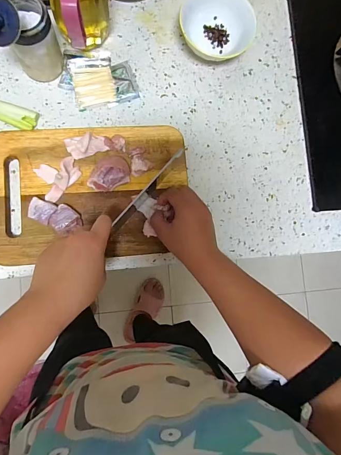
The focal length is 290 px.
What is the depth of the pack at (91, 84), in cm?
47.8
